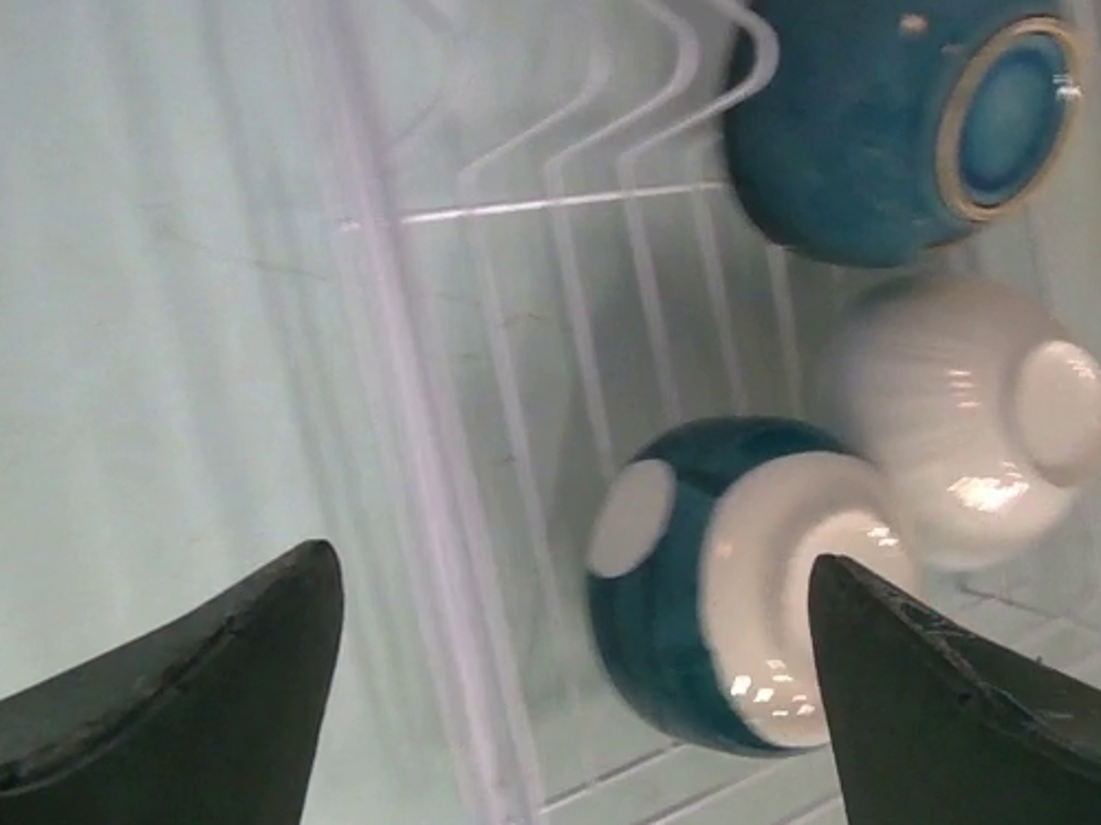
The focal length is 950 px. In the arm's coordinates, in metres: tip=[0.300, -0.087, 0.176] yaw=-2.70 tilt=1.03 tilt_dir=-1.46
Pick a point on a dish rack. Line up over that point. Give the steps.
Dish rack: pixel (393, 436)
Where the gripper would land: (323, 549)
Offset right in the image ~ 0.021 m
Offset up in the image ~ 0.035 m
Image right, in the arm's axes = (cos(yaw), sin(yaw)) = (cos(-2.70), sin(-2.70)) = (-0.904, -0.427)
Image up, in the arm's axes = (-sin(yaw), cos(yaw)) = (0.427, -0.904)
Move = offset right * image right + offset up * image up = 0.021 * (-0.904, -0.427) + 0.035 * (0.427, -0.904) = (-0.004, -0.041) m
Target = tip + move = (0.300, -0.087) + (-0.004, -0.041) = (0.296, -0.128) m
Length of the move = sqrt((-0.004)**2 + (-0.041)**2) = 0.041 m
Lined up before the move (within 0.02 m)? 0.041 >= 0.02, so no
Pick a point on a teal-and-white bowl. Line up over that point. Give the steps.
Teal-and-white bowl: pixel (723, 579)
Where the gripper would land: (323, 549)
Offset right in the image ~ 0.096 m
Offset up in the image ~ -0.010 m
Image right, in the arm's axes = (cos(yaw), sin(yaw)) = (cos(-2.70), sin(-2.70)) = (-0.904, -0.427)
Image up, in the arm's axes = (-sin(yaw), cos(yaw)) = (0.427, -0.904)
Move = offset right * image right + offset up * image up = 0.096 * (-0.904, -0.427) + (-0.010) * (0.427, -0.904) = (-0.091, -0.032) m
Target = tip + move = (0.300, -0.087) + (-0.091, -0.032) = (0.209, -0.119) m
Length of the move = sqrt((-0.091)**2 + (-0.032)**2) = 0.096 m
Lined up before the move (within 0.02 m)? 0.096 >= 0.02, so no
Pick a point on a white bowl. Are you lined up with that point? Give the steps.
White bowl: pixel (965, 414)
Where the gripper would land: (323, 549)
Offset right in the image ~ 0.199 m
Offset up in the image ~ 0.043 m
Image right, in the arm's axes = (cos(yaw), sin(yaw)) = (cos(-2.70), sin(-2.70)) = (-0.904, -0.427)
Image up, in the arm's axes = (-sin(yaw), cos(yaw)) = (0.427, -0.904)
Move = offset right * image right + offset up * image up = 0.199 * (-0.904, -0.427) + 0.043 * (0.427, -0.904) = (-0.162, -0.124) m
Target = tip + move = (0.300, -0.087) + (-0.162, -0.124) = (0.138, -0.211) m
Length of the move = sqrt((-0.162)**2 + (-0.124)**2) = 0.204 m
Lined up (within 0.02 m)? 0.204 >= 0.02, so no
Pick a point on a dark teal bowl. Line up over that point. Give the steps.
Dark teal bowl: pixel (877, 95)
Where the gripper would land: (323, 549)
Offset right in the image ~ 0.134 m
Offset up in the image ~ 0.131 m
Image right, in the arm's axes = (cos(yaw), sin(yaw)) = (cos(-2.70), sin(-2.70)) = (-0.904, -0.427)
Image up, in the arm's axes = (-sin(yaw), cos(yaw)) = (0.427, -0.904)
Move = offset right * image right + offset up * image up = 0.134 * (-0.904, -0.427) + 0.131 * (0.427, -0.904) = (-0.065, -0.176) m
Target = tip + move = (0.300, -0.087) + (-0.065, -0.176) = (0.235, -0.263) m
Length of the move = sqrt((-0.065)**2 + (-0.176)**2) = 0.188 m
Lined up before the move (within 0.02 m)? 0.188 >= 0.02, so no
